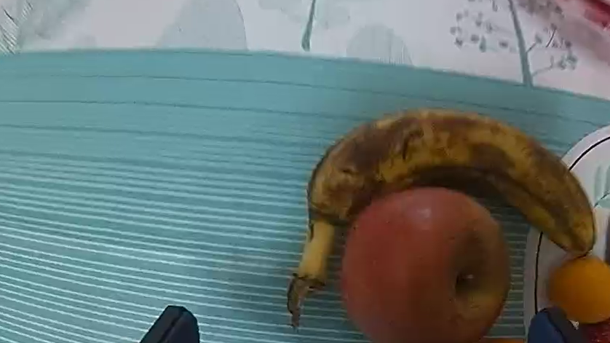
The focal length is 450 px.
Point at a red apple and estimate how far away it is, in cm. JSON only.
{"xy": [426, 261], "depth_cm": 15.0}
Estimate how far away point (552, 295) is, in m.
0.200
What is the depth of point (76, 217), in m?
0.198
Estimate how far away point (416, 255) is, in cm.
15.1
